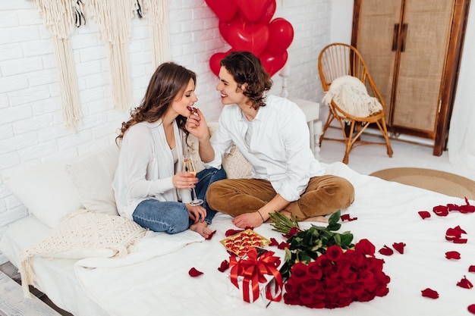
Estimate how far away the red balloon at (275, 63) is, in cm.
311.3
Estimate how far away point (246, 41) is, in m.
2.891
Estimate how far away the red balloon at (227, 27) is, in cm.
302.3
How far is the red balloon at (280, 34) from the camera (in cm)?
302.5
